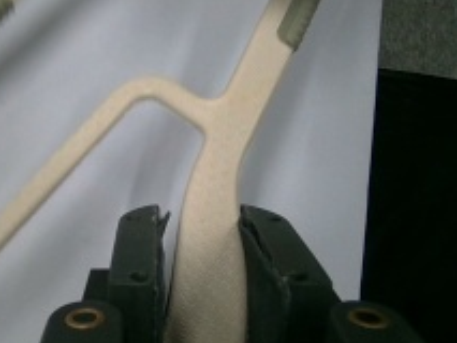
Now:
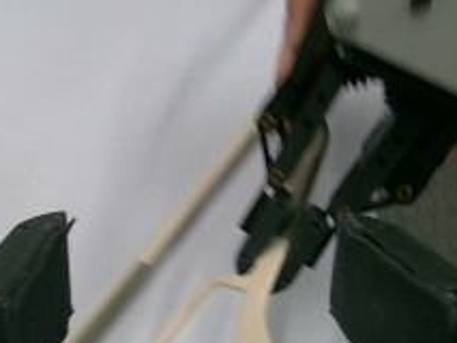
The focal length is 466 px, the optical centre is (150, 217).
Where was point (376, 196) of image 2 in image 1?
moved
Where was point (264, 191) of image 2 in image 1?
moved
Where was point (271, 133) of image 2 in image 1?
moved
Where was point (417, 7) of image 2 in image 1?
out of view
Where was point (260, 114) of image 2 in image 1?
moved
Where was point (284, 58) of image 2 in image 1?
moved
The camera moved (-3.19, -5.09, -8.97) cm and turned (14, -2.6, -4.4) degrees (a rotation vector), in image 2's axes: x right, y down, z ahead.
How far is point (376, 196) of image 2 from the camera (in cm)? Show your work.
Same point in image 1: it moved, so can't triangulate
Depth: about 18.3 cm
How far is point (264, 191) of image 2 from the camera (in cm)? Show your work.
Same point in image 1: it moved, so can't triangulate
Depth: about 18.9 cm
